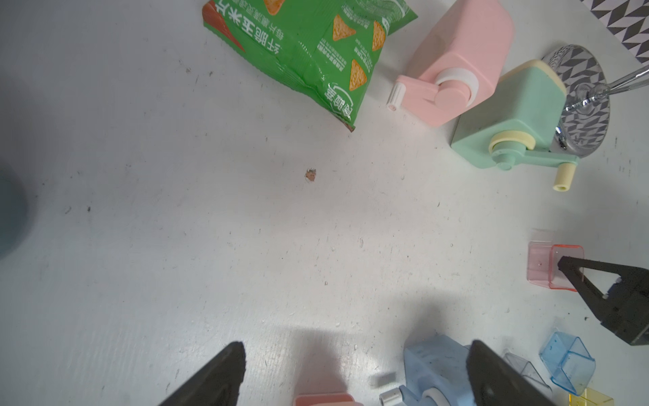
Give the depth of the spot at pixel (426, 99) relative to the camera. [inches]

Roughly 8.3 inches.

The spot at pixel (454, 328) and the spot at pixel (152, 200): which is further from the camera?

The spot at pixel (454, 328).

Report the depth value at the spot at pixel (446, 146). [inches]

Roughly 10.7 inches.

